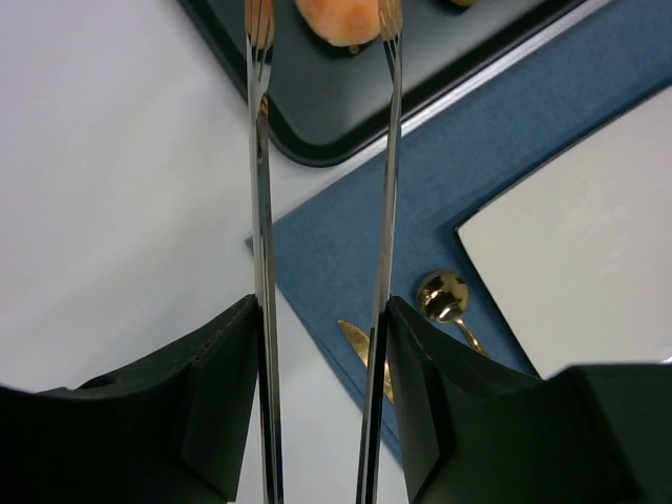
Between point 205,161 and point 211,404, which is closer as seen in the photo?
point 211,404

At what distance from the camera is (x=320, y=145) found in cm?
29.5

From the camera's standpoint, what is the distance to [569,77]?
288 mm

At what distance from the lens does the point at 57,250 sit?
30.6cm

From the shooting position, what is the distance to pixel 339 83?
289 mm

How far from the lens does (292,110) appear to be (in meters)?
0.291

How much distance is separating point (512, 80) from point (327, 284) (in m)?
0.198

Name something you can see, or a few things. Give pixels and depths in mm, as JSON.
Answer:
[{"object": "bun", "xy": [338, 16], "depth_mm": 251}]

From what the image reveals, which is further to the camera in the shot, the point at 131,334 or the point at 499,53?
the point at 131,334

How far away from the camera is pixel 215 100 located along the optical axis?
289 mm

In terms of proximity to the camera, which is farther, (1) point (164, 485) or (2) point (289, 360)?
(2) point (289, 360)

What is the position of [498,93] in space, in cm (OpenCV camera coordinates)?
(11.2, -11.2, 28.9)

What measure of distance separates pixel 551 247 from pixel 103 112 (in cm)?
33.9

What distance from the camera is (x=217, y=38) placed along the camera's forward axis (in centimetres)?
26.9

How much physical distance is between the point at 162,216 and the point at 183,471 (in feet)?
0.852

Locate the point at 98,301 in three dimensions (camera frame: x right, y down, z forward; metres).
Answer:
(-0.186, 0.038, 0.314)

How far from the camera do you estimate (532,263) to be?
1.008 ft

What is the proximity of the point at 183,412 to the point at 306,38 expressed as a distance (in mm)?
274
